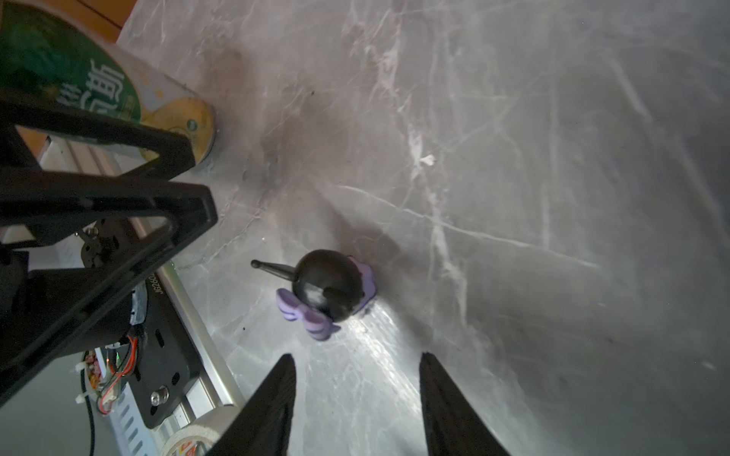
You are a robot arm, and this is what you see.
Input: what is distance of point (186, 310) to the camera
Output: about 21.2 centimeters
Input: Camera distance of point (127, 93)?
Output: about 16.0 centimeters
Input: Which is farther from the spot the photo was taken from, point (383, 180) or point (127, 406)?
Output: point (127, 406)
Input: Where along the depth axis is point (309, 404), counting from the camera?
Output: about 16.1 centimeters
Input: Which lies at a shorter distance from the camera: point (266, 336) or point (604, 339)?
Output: point (604, 339)
